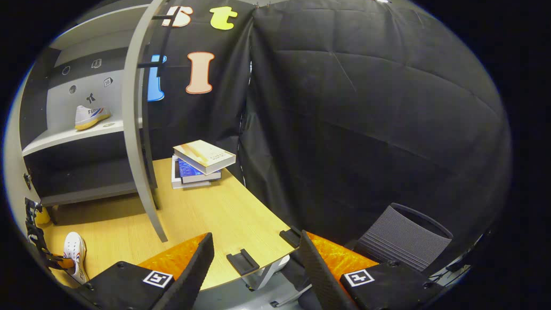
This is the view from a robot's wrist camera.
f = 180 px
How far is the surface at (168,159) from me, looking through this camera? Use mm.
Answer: 812
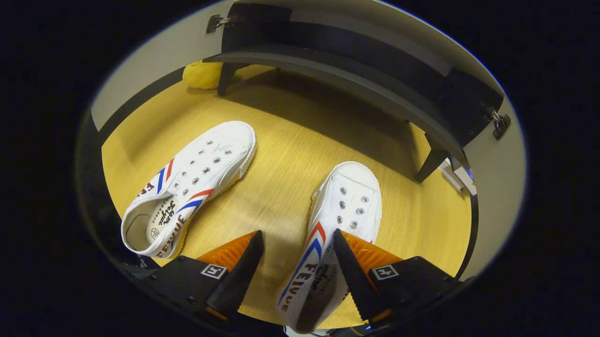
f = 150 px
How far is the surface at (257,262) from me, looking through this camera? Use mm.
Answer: 109
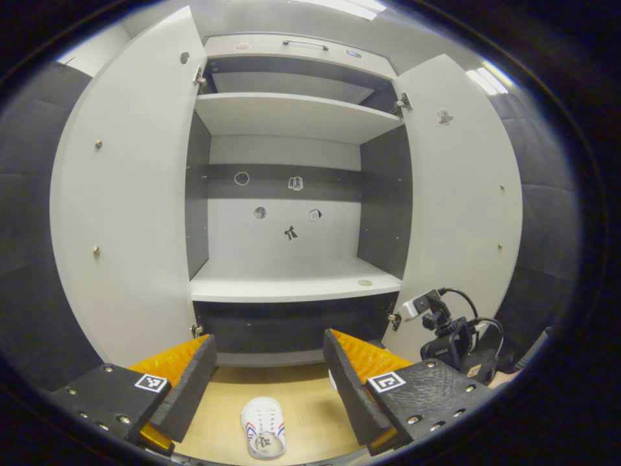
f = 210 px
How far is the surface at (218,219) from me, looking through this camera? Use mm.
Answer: 634
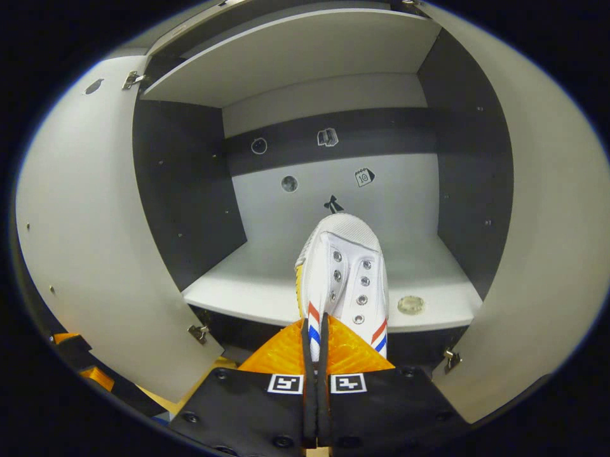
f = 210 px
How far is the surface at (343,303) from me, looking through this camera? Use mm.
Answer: 145
